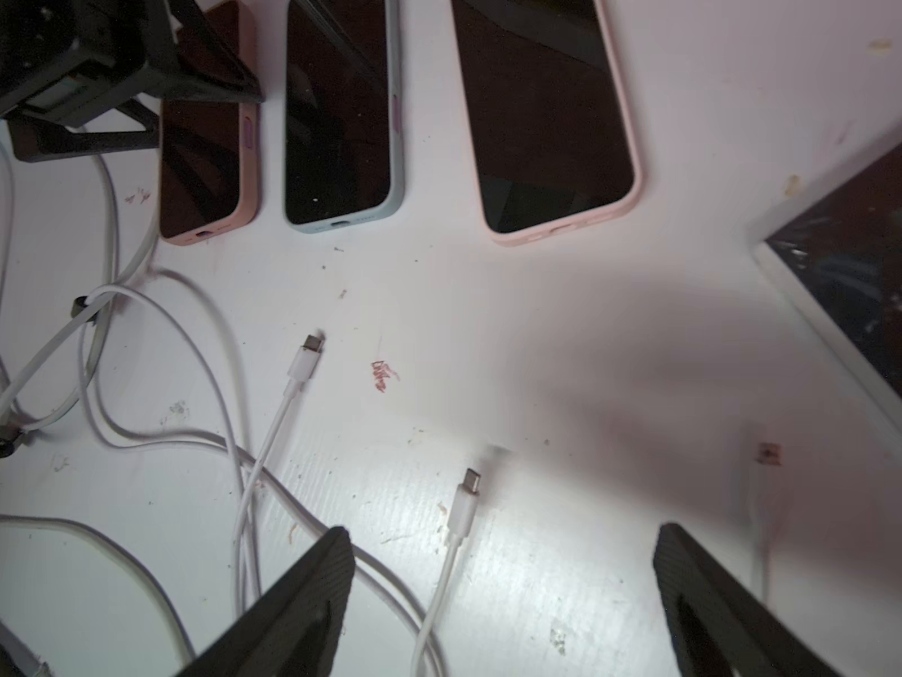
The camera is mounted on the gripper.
* **up-down alignment to the pink-cased phone located at (x=239, y=217), tool frame (cm):** up: 4.5
* **the pink-cased phone located at (x=239, y=217) forward separation from fingertips along the gripper's pointing direction (cm):** 16.8
* **left/right shift for the pink-cased phone located at (x=239, y=217) (cm):** left: 15.7
